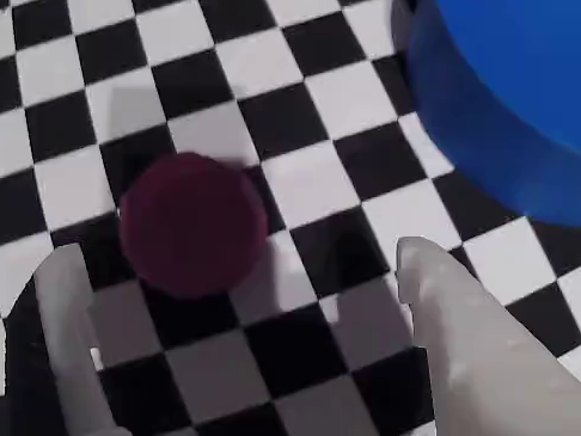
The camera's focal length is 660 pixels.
Question: Can you tell whether the pink ball is broader than 61 mm?
Answer: no

Question: Looking at this photo, what's the depth of the pink ball? Give it in millimetres.
Answer: ~134 mm

